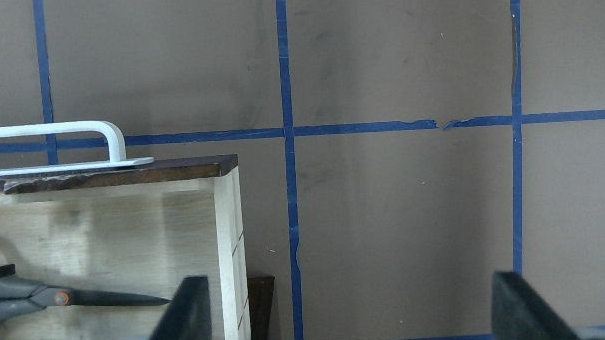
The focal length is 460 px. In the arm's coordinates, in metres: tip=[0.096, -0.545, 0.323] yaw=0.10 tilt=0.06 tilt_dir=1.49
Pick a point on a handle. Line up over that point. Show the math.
Handle: pixel (114, 137)
Where the gripper would land: (322, 157)
Gap right in the picture ≈ -0.152 m
Gap up in the picture ≈ 0.038 m
Picture right, in the arm's axes = (cos(yaw), sin(yaw)) = (cos(0.10), sin(0.10)) = (0.995, 0.100)
Picture up, in the arm's axes = (-sin(yaw), cos(yaw)) = (-0.100, 0.995)
Move = gap right × picture right + gap up × picture up = -0.152 × (0.995, 0.100) + 0.038 × (-0.100, 0.995) = (-0.155, 0.023) m
Target = tip + move = (0.096, -0.545) + (-0.155, 0.023) = (-0.059, -0.522) m
Length of the move = √((-0.155)² + 0.023²) = 0.157 m
Lined up before moving (within 0.02 m)? 0.157 ≥ 0.02, so no
